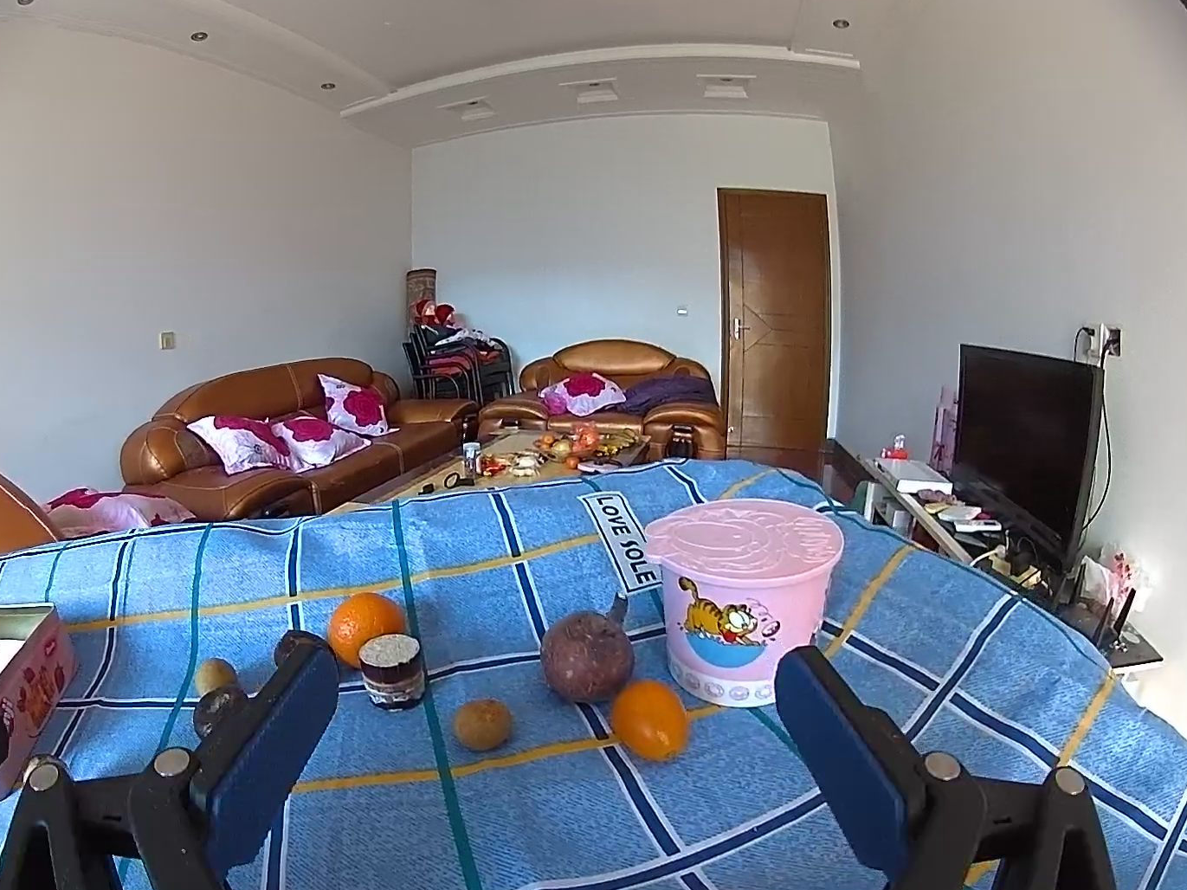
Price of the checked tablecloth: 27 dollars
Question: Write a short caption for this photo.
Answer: Fruit and a pink tub on a checked cloth in a living room

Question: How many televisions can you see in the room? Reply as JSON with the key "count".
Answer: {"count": 1}

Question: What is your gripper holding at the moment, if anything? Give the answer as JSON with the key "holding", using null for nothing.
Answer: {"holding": null}

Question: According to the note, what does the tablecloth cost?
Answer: 27 dollars

Question: Hey, how wide's the purple passion fruit at x=588, y=657 in centimetres? Roughly is fine.
Answer: around 5 cm

